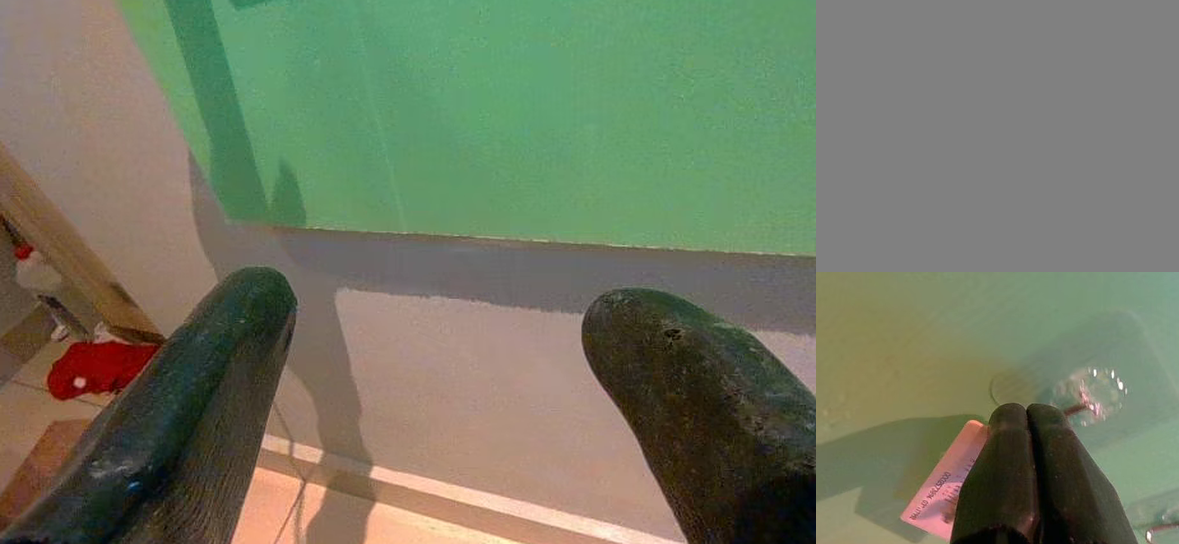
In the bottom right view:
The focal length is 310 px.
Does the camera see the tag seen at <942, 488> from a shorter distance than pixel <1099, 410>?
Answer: nope
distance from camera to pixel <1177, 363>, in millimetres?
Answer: About 100 millimetres.
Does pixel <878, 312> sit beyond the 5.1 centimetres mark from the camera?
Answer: yep
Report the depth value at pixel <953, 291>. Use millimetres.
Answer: 89 millimetres.
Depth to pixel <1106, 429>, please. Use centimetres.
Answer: It's roughly 12.1 centimetres from the lens.
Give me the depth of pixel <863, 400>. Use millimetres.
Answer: The depth is 120 millimetres.
